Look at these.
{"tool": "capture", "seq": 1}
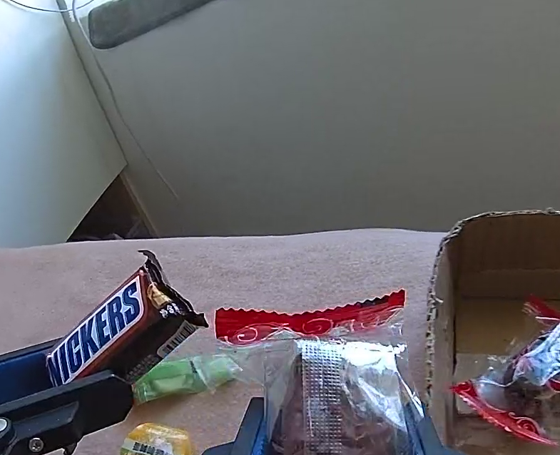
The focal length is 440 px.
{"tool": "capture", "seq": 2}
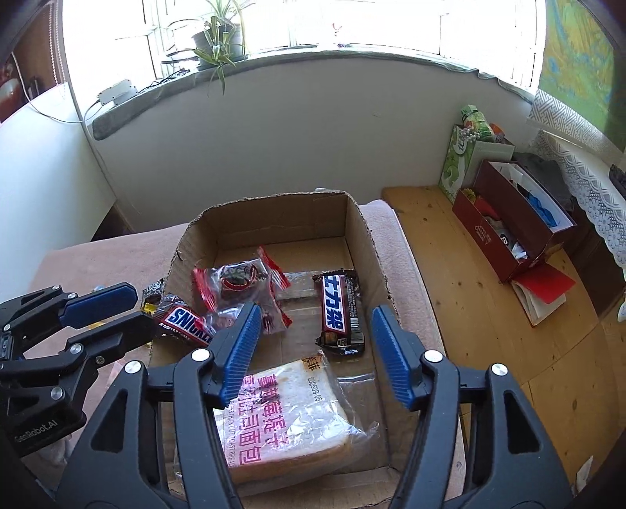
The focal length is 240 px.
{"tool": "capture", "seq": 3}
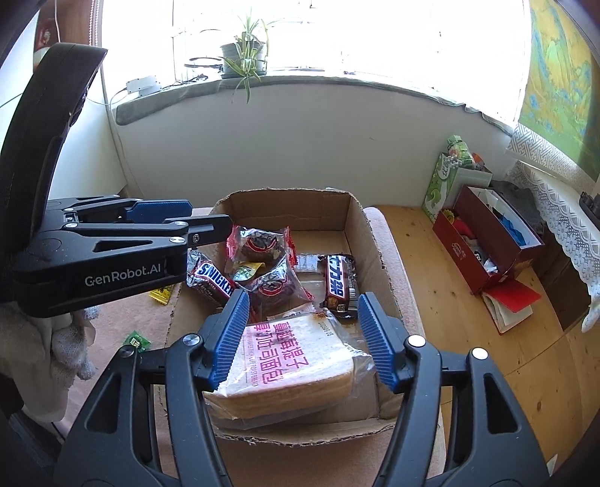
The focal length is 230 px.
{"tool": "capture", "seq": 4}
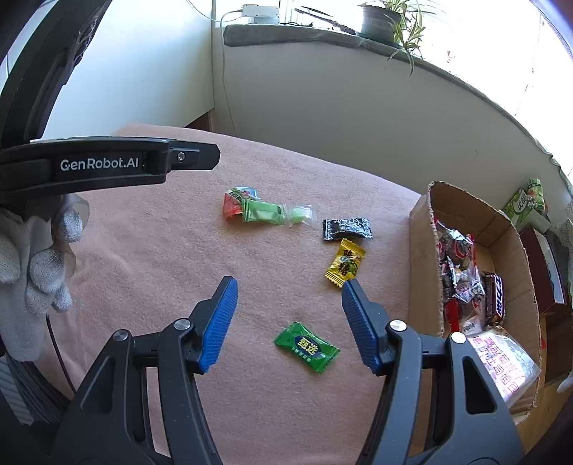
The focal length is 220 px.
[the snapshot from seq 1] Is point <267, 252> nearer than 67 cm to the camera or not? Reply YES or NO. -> YES.
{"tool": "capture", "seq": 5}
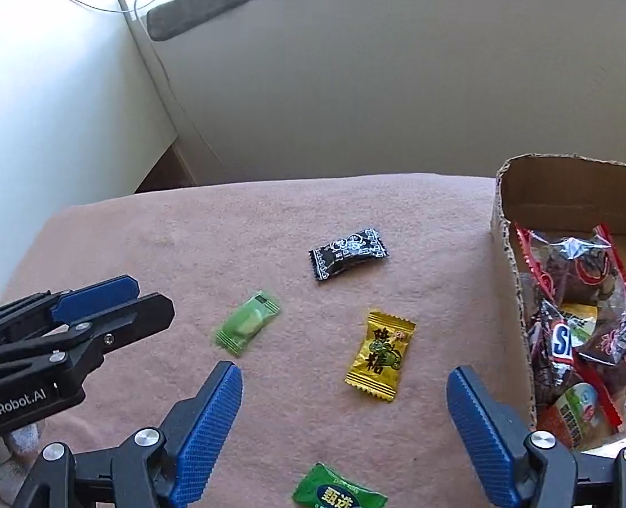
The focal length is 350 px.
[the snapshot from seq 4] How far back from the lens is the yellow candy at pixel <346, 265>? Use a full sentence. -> The distance from the camera to the yellow candy at pixel <346, 265> is 19.5 cm.
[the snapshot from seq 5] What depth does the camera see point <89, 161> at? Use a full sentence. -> Along the camera's viewing axis, point <89, 161> is 53.1 cm out.
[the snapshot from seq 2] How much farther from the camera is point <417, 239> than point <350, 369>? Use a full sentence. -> The depth gap between point <350, 369> and the farther point <417, 239> is 42.9 cm.
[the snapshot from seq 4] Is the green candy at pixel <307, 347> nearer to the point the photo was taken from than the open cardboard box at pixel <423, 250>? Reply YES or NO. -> YES.
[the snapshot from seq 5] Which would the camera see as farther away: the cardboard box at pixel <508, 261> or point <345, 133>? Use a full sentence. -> From the camera's viewpoint, the farther of the cardboard box at pixel <508, 261> and point <345, 133> is point <345, 133>.
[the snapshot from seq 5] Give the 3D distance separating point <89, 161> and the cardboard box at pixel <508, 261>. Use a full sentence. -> As the crow flies, point <89, 161> to the cardboard box at pixel <508, 261> is 66.4 cm.
